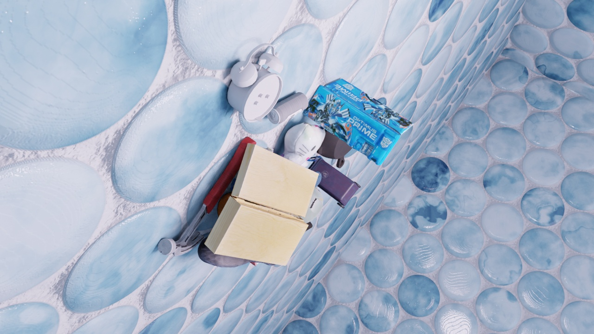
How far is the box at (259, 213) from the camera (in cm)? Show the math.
Edges: (277, 154), (224, 267)
Real span across the view ≈ 29.5 cm
Span in pixels = √((277 - 224)² + (267 - 154)²) = 125 px
Focal length ≈ 430 px
Depth = focal length × real span / span in pixels = 430 × 29.5 / 125 = 101.5 cm
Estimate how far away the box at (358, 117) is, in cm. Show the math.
Edges: (315, 92), (395, 144)
Real span across the view ≈ 24.4 cm
Span in pixels = √((395 - 315)² + (144 - 92)²) = 95 px
Depth = focal length × real span / span in pixels = 430 × 24.4 / 95 = 110.4 cm
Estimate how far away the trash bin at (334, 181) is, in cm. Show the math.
Edges: (309, 159), (354, 194)
Real span across the view ≈ 18.7 cm
Span in pixels = √((354 - 309)² + (194 - 159)²) = 57 px
Depth = focal length × real span / span in pixels = 430 × 18.7 / 57 = 141.1 cm
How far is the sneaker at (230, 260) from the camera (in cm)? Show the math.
Edges: (202, 240), (254, 264)
Real span across the view ≈ 15.2 cm
Span in pixels = √((254 - 202)² + (264 - 240)²) = 57 px
Depth = focal length × real span / span in pixels = 430 × 15.2 / 57 = 114.7 cm
